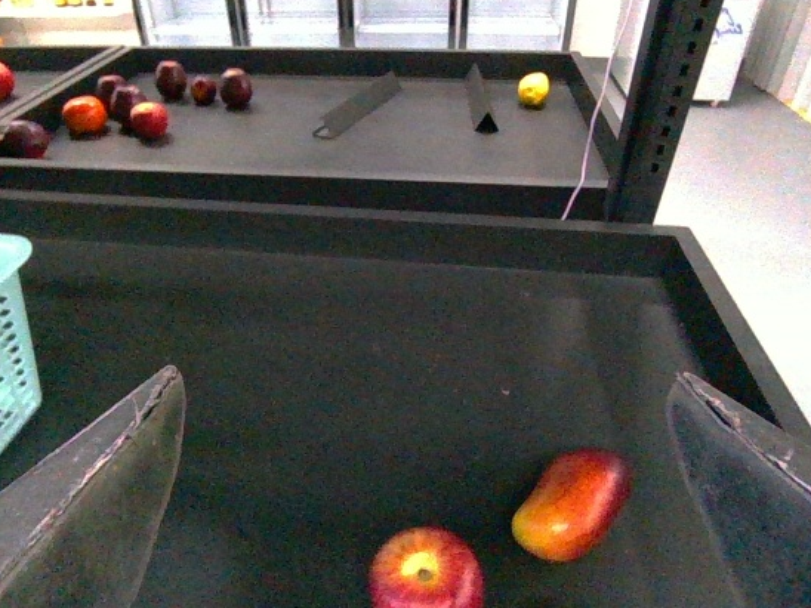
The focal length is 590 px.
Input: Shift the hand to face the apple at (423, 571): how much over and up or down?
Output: Slide 24 mm right and 321 mm down.
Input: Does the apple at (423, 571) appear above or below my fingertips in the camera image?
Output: In the camera image, the apple at (423, 571) is below the fingertips.
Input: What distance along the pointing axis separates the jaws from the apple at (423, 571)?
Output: About 167 mm along the axis.
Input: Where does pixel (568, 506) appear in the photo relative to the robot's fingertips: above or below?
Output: Pixel (568, 506) appears below the robot's fingertips in the photo.
